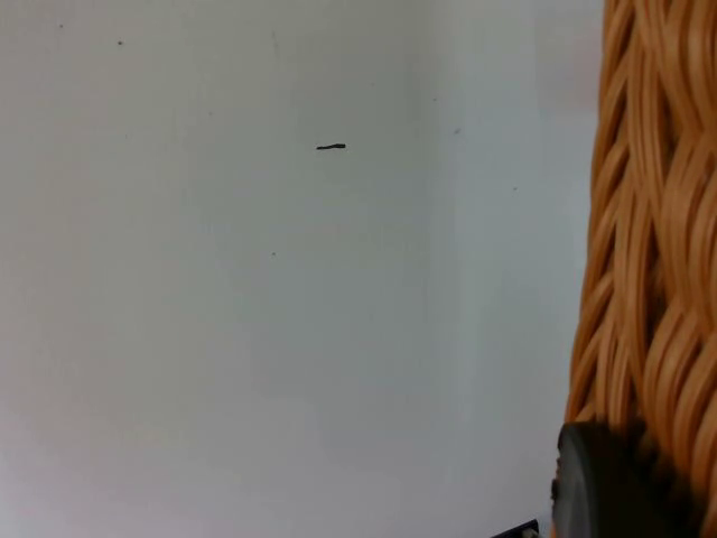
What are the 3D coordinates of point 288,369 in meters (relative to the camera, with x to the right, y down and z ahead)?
(-0.036, 0.042, 0.331)

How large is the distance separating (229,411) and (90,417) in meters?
0.060

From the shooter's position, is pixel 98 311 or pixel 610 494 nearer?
pixel 610 494

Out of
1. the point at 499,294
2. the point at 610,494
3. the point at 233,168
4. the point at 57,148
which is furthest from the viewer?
the point at 499,294

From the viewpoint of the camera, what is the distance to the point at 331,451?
0.349 meters

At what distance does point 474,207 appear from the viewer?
356 millimetres

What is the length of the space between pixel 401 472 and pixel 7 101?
254 mm

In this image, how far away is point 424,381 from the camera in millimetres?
364

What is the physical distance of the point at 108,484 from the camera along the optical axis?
30.7 centimetres

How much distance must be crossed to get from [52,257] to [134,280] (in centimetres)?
3.3

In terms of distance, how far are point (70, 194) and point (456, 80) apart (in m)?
0.185

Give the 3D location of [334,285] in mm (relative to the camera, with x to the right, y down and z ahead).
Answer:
(-14, 2, 333)

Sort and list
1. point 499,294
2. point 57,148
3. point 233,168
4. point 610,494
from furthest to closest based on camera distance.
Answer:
point 499,294 → point 233,168 → point 57,148 → point 610,494

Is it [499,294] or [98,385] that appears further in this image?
[499,294]

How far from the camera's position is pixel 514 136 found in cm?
35.8

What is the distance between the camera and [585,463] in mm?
104

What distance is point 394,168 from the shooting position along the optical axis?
1.096 ft

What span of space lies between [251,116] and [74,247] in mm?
92

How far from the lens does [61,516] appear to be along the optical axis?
11.86 inches

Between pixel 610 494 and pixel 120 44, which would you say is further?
pixel 120 44

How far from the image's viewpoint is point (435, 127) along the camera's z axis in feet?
1.109

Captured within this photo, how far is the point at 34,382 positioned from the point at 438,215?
0.655ft

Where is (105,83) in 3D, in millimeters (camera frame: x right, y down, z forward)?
(-102, -79, 276)
